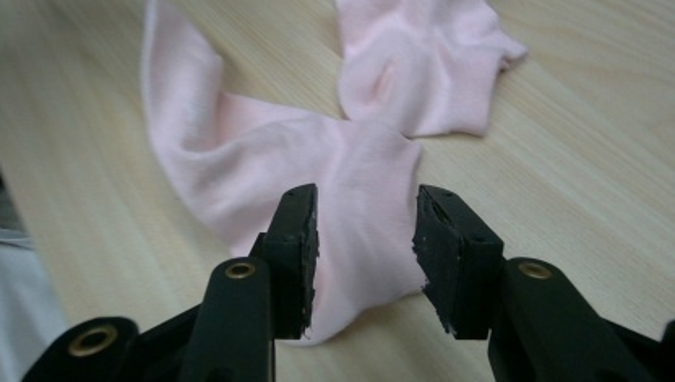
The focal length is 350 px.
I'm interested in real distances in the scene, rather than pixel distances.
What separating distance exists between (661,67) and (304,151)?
16.9 centimetres

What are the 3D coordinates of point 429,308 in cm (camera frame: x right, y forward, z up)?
(3.4, 13.1, -4.4)

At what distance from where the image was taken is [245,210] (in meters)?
0.144

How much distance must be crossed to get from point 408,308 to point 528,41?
146mm

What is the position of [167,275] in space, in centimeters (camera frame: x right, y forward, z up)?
(-7.2, 14.9, -3.6)

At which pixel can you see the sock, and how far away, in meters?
[262, 143], 0.155 meters

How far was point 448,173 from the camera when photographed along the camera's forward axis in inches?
6.02

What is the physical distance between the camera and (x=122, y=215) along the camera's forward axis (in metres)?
0.163

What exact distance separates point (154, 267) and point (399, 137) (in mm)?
120

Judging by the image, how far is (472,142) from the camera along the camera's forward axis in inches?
6.21

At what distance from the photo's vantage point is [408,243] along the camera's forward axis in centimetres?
13.1

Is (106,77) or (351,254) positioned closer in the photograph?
(351,254)

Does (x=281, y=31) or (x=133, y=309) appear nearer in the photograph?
(x=133, y=309)

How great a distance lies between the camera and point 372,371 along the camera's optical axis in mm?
125

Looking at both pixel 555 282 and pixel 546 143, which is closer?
pixel 555 282

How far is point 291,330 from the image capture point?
7.3cm

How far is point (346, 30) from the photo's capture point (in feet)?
0.581

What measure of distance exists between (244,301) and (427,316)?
91 mm
